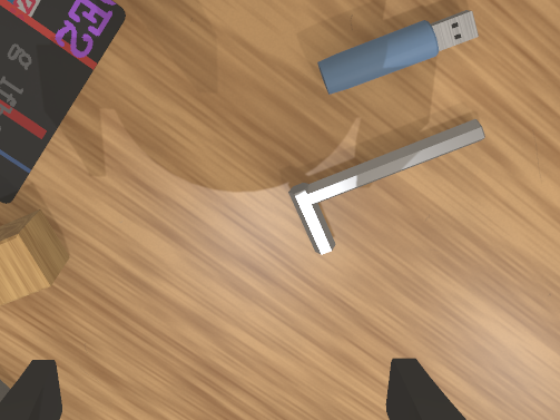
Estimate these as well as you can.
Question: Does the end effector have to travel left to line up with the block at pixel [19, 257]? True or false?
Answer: true

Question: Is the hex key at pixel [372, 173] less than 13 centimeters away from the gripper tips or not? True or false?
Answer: true

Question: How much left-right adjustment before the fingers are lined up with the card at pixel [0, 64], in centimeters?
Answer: My estimate is 7.6 centimeters to the left.

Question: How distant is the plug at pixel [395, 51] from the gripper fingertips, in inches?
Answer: My estimate: 4.2 inches.

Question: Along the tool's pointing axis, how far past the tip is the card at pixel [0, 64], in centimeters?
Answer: 7.6 centimeters forward.

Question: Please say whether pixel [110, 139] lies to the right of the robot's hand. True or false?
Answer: false

